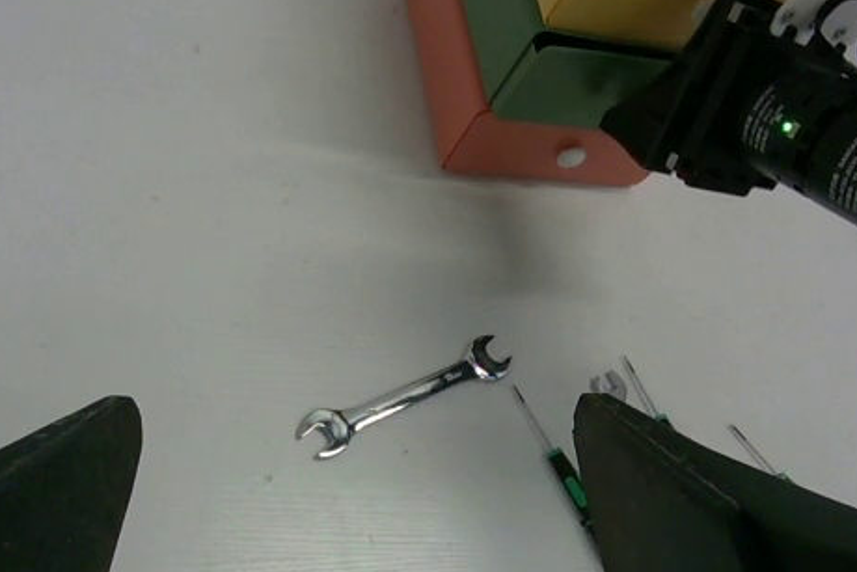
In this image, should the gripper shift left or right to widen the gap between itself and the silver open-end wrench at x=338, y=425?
right
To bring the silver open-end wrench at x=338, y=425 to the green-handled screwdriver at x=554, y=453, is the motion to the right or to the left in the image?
right
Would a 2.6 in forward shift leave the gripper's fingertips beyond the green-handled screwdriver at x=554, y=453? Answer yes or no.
no
